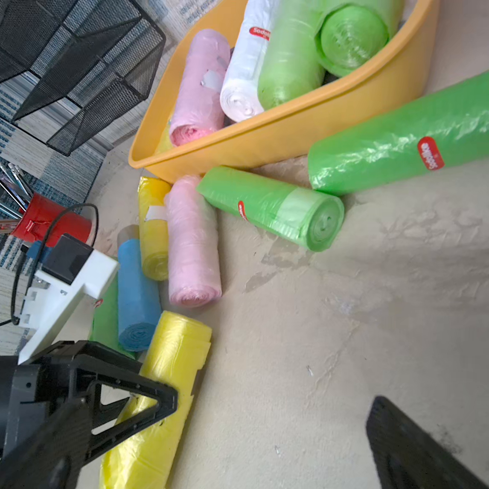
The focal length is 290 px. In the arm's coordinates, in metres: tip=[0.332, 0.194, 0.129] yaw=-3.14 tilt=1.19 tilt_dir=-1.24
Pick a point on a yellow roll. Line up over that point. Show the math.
Yellow roll: at (152, 189)
Going straight down, the gripper lands at: (351, 442)
Offset right in the picture: about -0.181 m
Offset up in the picture: about 0.272 m
Picture right, in the arm's axes = (cos(yaw), sin(yaw)) = (cos(-3.14), sin(-3.14)) = (-1.000, -0.002)
Picture up, in the arm's axes = (-sin(yaw), cos(yaw)) = (0.002, -1.000)
Move = offset right * picture right + offset up * picture up = -0.181 * (-1.000, -0.002) + 0.272 * (0.002, -1.000) = (0.182, -0.272) m
Goal = tip + move = (0.332, 0.194) + (0.182, -0.272) = (0.514, -0.078) m
Distance to move = sqrt(0.182^2 + (-0.272)^2) = 0.327 m
Already lined up (within 0.02 m)? 0.327 >= 0.02, so no
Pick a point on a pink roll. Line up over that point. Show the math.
Pink roll: at (195, 285)
Going straight down, the gripper lands at: (351, 442)
Offset right in the picture: about -0.101 m
Offset up in the picture: about 0.115 m
Picture right, in the arm's axes = (cos(yaw), sin(yaw)) = (cos(-3.14), sin(-3.14)) = (-1.000, -0.002)
Picture up, in the arm's axes = (-sin(yaw), cos(yaw)) = (0.002, -1.000)
Move = offset right * picture right + offset up * picture up = -0.101 * (-1.000, -0.002) + 0.115 * (0.002, -1.000) = (0.101, -0.115) m
Goal = tip + move = (0.332, 0.194) + (0.101, -0.115) = (0.433, 0.079) m
Distance to move = sqrt(0.101^2 + (-0.115)^2) = 0.153 m
Already lined up (within 0.02 m)? 0.153 >= 0.02, so no
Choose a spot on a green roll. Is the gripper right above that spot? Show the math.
Green roll: at (300, 214)
Going straight down, the gripper lands at: (351, 442)
Offset right in the picture: about 0.009 m, after correcting for the viewing angle (in raw pixels, the point is left of the landing spot)
Offset up in the picture: about 0.130 m
Picture right, in the arm's axes = (cos(yaw), sin(yaw)) = (cos(-3.14), sin(-3.14)) = (-1.000, -0.002)
Picture up, in the arm's axes = (-sin(yaw), cos(yaw)) = (0.002, -1.000)
Move = offset right * picture right + offset up * picture up = 0.009 * (-1.000, -0.002) + 0.130 * (0.002, -1.000) = (-0.009, -0.130) m
Goal = tip + move = (0.332, 0.194) + (-0.009, -0.130) = (0.323, 0.064) m
Distance to move = sqrt((-0.009)^2 + (-0.130)^2) = 0.130 m
Lined up (within 0.02 m)? 0.130 >= 0.02, so no
